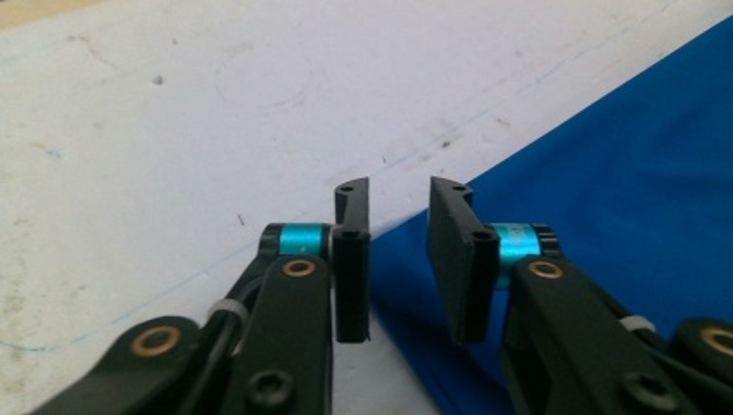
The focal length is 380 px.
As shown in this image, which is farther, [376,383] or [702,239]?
[702,239]

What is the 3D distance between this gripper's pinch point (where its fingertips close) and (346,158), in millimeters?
63

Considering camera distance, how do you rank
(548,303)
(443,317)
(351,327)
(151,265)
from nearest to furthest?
(548,303)
(351,327)
(443,317)
(151,265)

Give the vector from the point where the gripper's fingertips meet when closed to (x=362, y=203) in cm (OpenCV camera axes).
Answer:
(-1.1, -0.7, -1.8)

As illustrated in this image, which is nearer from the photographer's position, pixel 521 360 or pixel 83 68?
pixel 521 360

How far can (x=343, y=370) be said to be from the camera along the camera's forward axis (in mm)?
117

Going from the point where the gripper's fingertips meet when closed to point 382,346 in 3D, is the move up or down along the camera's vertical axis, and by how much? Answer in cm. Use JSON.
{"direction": "down", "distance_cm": 3.9}

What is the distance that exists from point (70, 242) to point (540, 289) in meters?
0.161

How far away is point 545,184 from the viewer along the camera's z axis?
0.155m

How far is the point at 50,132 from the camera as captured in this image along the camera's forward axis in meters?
0.173

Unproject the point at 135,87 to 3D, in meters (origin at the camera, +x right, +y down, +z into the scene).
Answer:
(-0.118, -0.061, 0.191)

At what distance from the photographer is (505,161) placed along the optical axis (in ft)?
0.535

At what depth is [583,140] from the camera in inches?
6.60

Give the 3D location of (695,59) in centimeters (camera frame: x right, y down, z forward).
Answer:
(17.8, -7.9, 20.0)

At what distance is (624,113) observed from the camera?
17.9 cm

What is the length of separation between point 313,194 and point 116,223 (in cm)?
7.7

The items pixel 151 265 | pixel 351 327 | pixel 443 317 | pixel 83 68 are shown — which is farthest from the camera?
pixel 83 68

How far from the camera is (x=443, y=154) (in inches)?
6.61

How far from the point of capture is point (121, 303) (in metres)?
0.127

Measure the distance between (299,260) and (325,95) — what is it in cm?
12.9

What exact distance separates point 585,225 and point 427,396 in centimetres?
8.6

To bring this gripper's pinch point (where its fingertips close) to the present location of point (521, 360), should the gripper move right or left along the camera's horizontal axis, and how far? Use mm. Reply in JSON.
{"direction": "right", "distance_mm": 21}

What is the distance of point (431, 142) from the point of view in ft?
0.564

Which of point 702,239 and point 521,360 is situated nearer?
point 521,360

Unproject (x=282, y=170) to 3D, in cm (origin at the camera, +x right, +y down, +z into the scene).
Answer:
(-3.5, -1.6, 16.1)

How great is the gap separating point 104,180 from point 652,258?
0.219 m

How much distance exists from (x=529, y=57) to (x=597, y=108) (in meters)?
0.050
